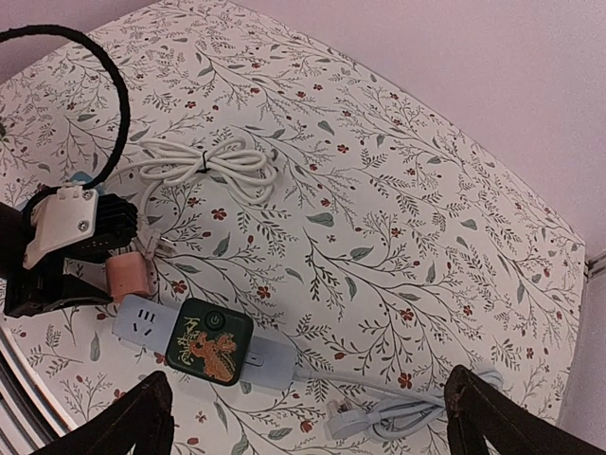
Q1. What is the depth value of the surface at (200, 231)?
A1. about 34.7 cm

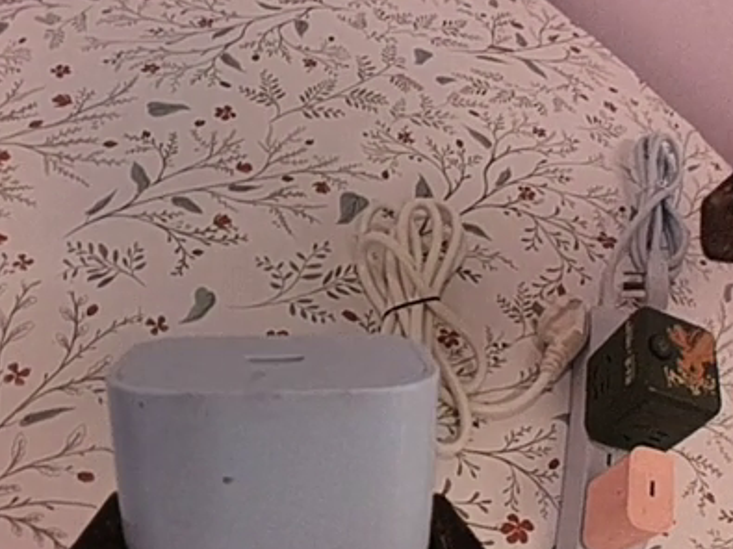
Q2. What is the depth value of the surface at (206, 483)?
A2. about 7.0 cm

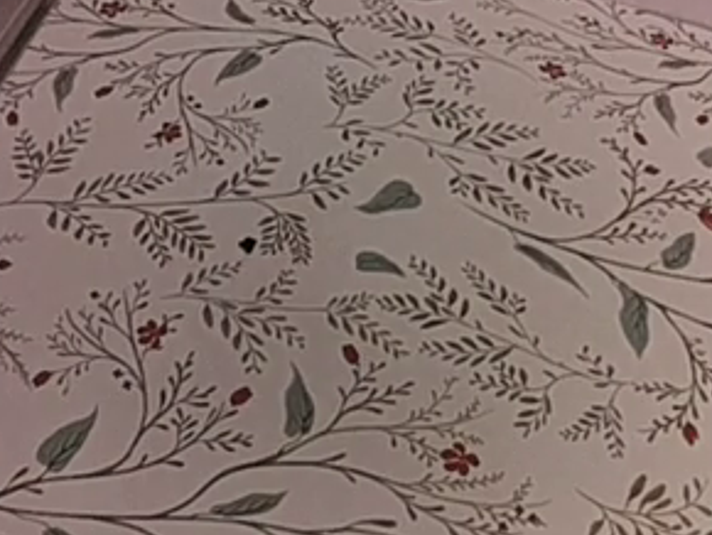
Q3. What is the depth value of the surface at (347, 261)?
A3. about 38.2 cm

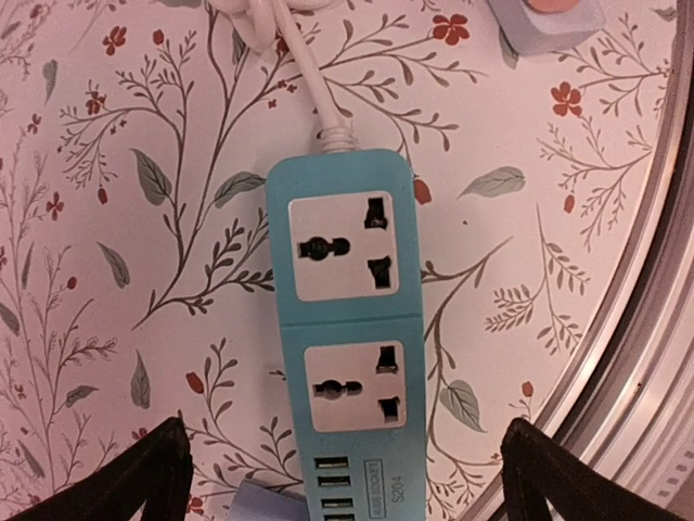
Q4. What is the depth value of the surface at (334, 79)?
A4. about 14.4 cm

